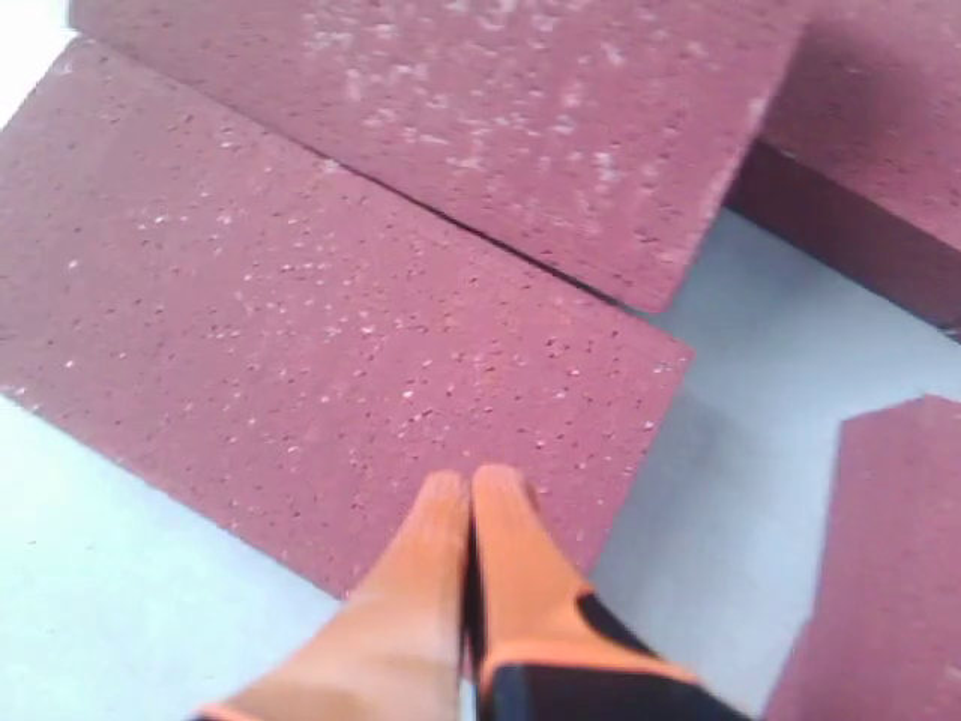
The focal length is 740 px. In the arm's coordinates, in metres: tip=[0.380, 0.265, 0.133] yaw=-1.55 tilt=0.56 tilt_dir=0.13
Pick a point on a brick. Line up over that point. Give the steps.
Brick: pixel (237, 316)
Where the gripper would land: (489, 504)
Error right in the image ≈ -0.078 m
Error up in the image ≈ 0.055 m
Image right, in the arm's axes = (cos(yaw), sin(yaw)) = (cos(-1.55), sin(-1.55)) = (0.021, -1.000)
Image up, in the arm's axes = (-sin(yaw), cos(yaw)) = (1.000, 0.021)
Move = error right × image right + error up × image up = -0.078 × (0.021, -1.000) + 0.055 × (1.000, 0.021) = (0.053, 0.079) m
New position = tip + move = (0.380, 0.265) + (0.053, 0.079) = (0.433, 0.344) m
Length of the move = √(0.053² + 0.079²) = 0.095 m
Already lined up (within 0.02 m)? 0.095 ≥ 0.02, so no
